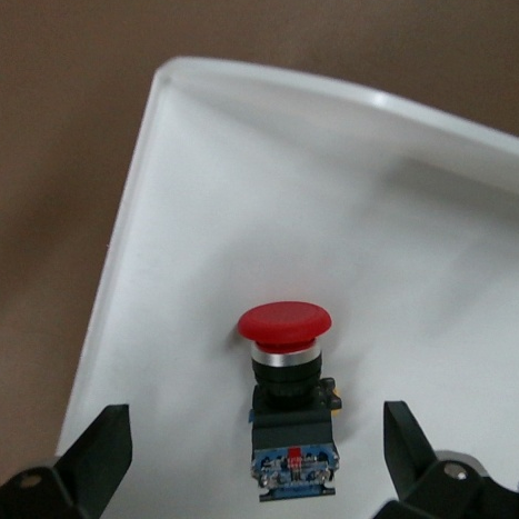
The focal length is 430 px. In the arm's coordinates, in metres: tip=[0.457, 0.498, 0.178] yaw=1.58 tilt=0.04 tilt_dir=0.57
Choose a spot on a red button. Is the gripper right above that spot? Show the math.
Red button: at (281, 327)
Where the gripper would land: (259, 380)
Offset right in the picture ≈ 0.010 m
Offset up in the picture ≈ 0.025 m
Picture right, in the arm's axes = (cos(yaw), sin(yaw)) = (cos(1.58), sin(1.58)) = (-0.009, 1.000)
Picture up, in the arm's axes = (-sin(yaw), cos(yaw)) = (-1.000, -0.009)
Move = offset right × picture right + offset up × picture up = 0.010 × (-0.009, 1.000) + 0.025 × (-1.000, -0.009) = (-0.025, 0.010) m
New position = tip + move = (0.457, 0.498) + (-0.025, 0.010) = (0.432, 0.508) m
Length of the move = √((-0.025)² + 0.010²) = 0.027 m
Lined up (within 0.02 m)? 0.027 ≥ 0.02, so no
